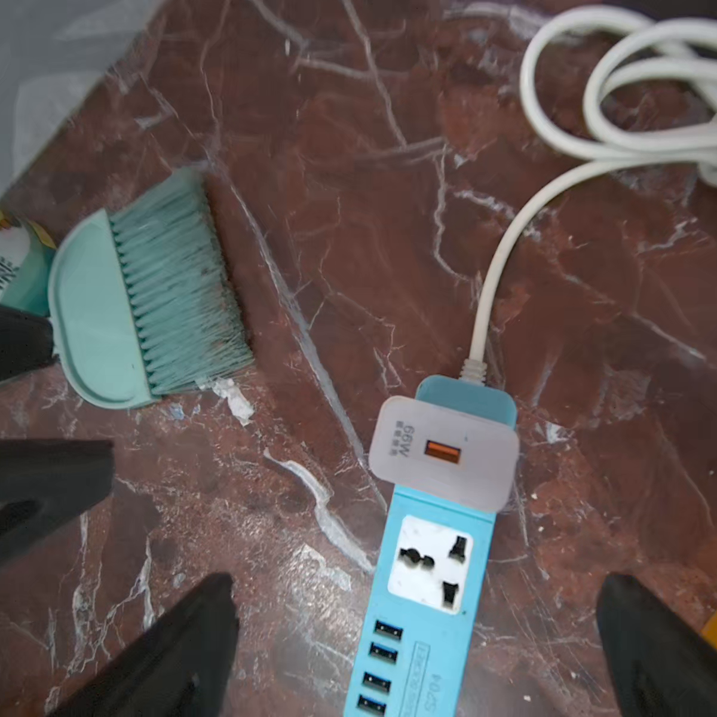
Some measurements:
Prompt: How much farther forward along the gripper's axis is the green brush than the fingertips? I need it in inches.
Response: 6.7 in

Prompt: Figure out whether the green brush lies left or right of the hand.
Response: left

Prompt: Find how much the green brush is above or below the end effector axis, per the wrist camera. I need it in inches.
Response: up 0.4 in

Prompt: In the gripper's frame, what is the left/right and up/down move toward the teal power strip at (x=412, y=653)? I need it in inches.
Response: left 0.1 in; down 4.1 in

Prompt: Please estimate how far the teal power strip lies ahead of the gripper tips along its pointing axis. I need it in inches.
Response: 1.8 in

